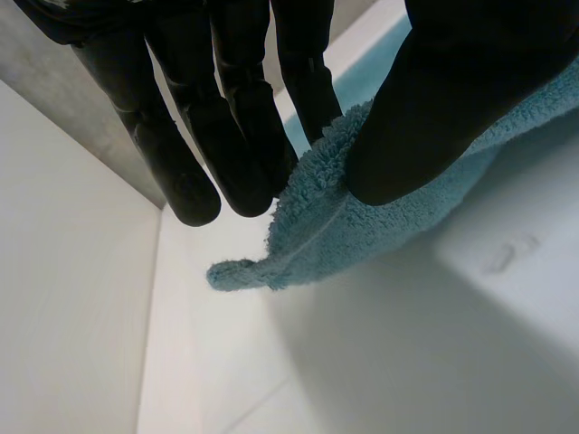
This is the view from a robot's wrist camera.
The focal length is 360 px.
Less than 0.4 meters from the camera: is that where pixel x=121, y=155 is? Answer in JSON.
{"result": false}
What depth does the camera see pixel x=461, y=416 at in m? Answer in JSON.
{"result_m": 0.127}
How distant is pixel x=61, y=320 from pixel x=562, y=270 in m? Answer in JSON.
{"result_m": 0.344}
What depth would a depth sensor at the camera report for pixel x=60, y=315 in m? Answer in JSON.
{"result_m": 0.299}
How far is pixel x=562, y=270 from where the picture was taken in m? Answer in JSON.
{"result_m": 0.137}
